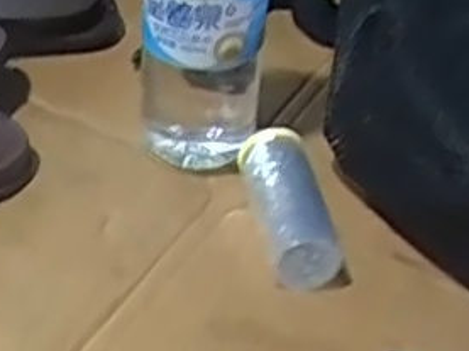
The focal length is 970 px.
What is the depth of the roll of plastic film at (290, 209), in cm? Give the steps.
Endpoints: (261, 129), (319, 289)
True size ≈ 8.7 cm
Size in the image = √((319 − 261)² + (289 − 129)²) = 170 px
Distance from the camera = focal length × true size / size in the image = 970 × 8.7 / 170 = 49.6 cm
